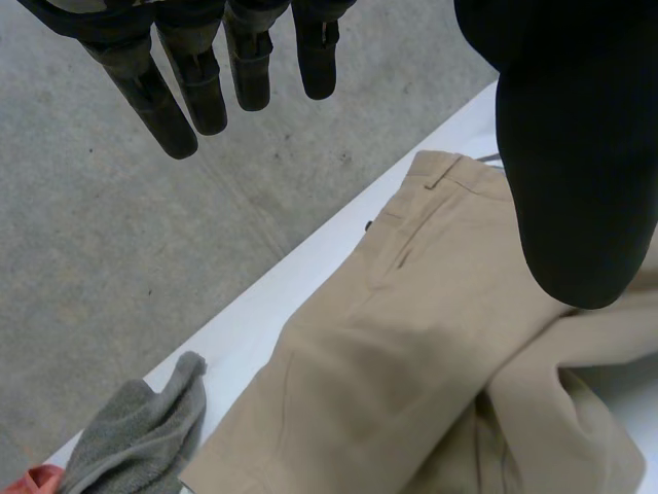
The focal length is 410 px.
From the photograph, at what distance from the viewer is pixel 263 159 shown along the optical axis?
723mm

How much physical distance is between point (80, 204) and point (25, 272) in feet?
0.411

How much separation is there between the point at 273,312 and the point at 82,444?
27.0cm

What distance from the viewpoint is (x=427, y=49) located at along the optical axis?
0.852 meters

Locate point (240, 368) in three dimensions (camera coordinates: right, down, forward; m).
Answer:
(-0.111, 0.147, 0.499)

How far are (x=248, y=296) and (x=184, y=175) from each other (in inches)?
9.06

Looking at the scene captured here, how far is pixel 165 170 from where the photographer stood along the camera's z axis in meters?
0.657

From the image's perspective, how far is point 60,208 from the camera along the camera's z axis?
23.61 inches

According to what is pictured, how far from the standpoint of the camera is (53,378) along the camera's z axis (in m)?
0.617

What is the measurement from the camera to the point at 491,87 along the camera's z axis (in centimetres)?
90.7

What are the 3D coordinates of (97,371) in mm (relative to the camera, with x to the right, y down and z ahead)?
(-373, 193, 642)

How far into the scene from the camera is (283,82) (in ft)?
2.361

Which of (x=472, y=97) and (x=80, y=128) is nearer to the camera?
(x=80, y=128)

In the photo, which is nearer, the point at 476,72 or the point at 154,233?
the point at 154,233

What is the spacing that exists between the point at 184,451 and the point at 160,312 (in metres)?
0.330

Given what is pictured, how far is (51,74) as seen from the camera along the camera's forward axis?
0.579m

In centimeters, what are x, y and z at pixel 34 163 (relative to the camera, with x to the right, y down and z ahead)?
(-42.9, -12.7, 58.1)

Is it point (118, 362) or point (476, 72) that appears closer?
point (118, 362)

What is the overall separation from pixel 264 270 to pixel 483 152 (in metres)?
0.420

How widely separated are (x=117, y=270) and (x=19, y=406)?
0.243 m

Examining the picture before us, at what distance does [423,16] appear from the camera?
0.836 meters
